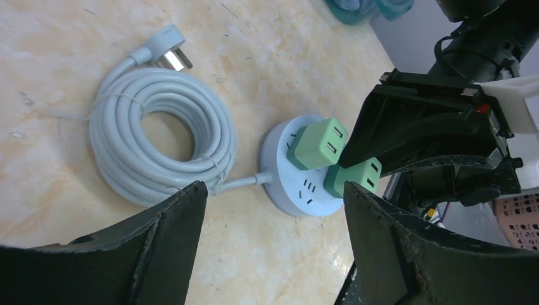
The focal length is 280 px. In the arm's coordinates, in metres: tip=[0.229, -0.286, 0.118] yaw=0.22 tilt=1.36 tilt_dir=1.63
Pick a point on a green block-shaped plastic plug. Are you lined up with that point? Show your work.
Green block-shaped plastic plug: at (317, 146)
Going straight down, the gripper lands at: (199, 219)
Offset right in the picture ≈ 0.070 m
Offset up in the picture ≈ 0.058 m
Picture right, in the arm's axes = (cos(yaw), sin(yaw)) = (cos(0.22), sin(0.22)) = (0.976, 0.218)
Picture up, in the arm's axes = (-sin(yaw), cos(yaw)) = (-0.218, 0.976)
Move = offset right × picture right + offset up × picture up = 0.070 × (0.976, 0.218) + 0.058 × (-0.218, 0.976) = (0.056, 0.072) m
Goal = tip + move = (0.229, -0.286) + (0.056, 0.072) = (0.285, -0.214) m
Distance to move = √(0.056² + 0.072²) = 0.091 m
Lined up (within 0.02 m)? 0.091 ≥ 0.02, so no
